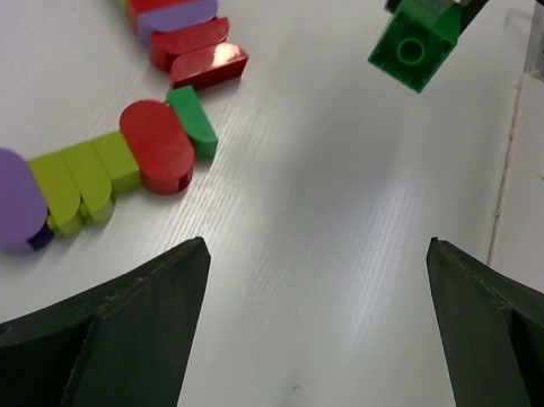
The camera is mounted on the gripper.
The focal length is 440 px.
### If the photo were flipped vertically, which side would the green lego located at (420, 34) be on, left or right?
Right

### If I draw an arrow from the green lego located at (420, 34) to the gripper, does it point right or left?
Left

